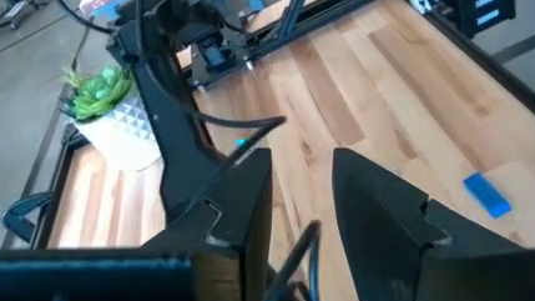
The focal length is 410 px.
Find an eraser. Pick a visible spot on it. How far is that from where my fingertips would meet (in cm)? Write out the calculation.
Where the fingertips would meet: at (309, 169), depth: about 11.0 cm
Eraser: at (481, 189), depth: about 43.1 cm
Forward = object depth - fingertip depth = 43.1 - 11.0 = 32.1 cm
Right of the fingertips: about 21.5 cm
Down from the fingertips: about 7.8 cm
Total distance = sqrt(forward^2 + right^2 + down^2) = sqrt(32.1^2 + 21.5^2 + 7.8^2) = 39.4 cm
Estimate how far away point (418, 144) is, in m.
0.51
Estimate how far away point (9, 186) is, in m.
2.64
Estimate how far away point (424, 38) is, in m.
0.65
